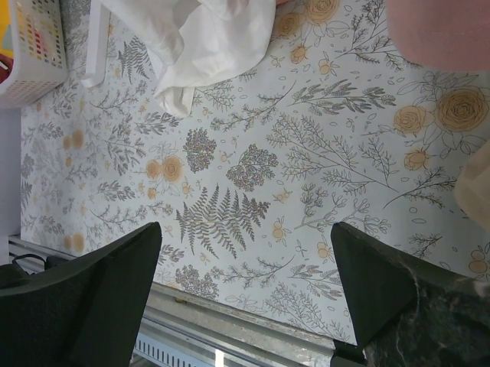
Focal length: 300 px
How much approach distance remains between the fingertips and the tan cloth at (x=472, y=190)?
Close to 56 millimetres.
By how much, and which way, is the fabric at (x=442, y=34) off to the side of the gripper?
Best guess: 83 millimetres right.
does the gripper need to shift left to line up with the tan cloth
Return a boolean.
false
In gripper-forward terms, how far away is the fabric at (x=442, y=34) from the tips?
49 millimetres forward.
